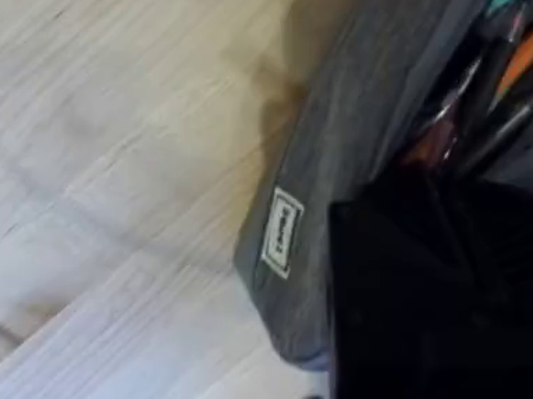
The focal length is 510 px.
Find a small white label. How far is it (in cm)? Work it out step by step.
Position in the image: (285, 213)
Edges: (272, 270), (289, 195)
Span in pixels = √((289 − 272)² + (270 − 195)²) = 77 px
True span ≈ 3.7 cm
Depth = focal length × true span / span in pixels = 510 × 3.7 / 77 = 24.5 cm
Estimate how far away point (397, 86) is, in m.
0.196
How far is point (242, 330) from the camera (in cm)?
28.5
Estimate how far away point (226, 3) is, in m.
0.231
